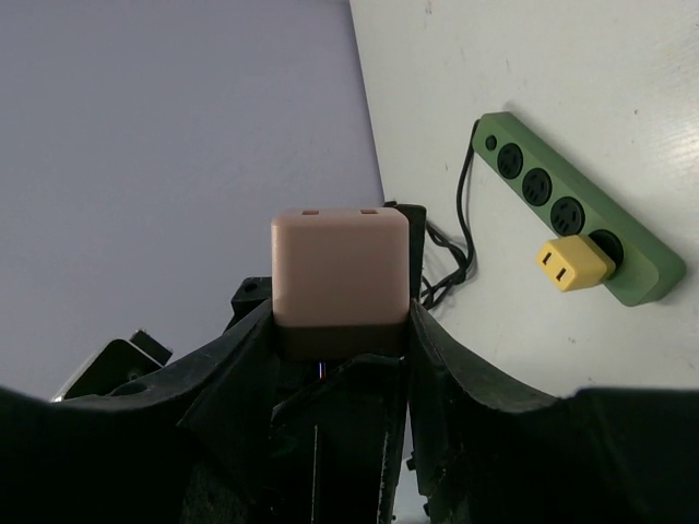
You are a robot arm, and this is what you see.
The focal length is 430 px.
### To move the green power strip closer to the middle of the picture, which way would it have to go, left or right?
Left.

### Which direction, right or left, would you tug the green power strip to get it farther from the middle of the image?
Right.

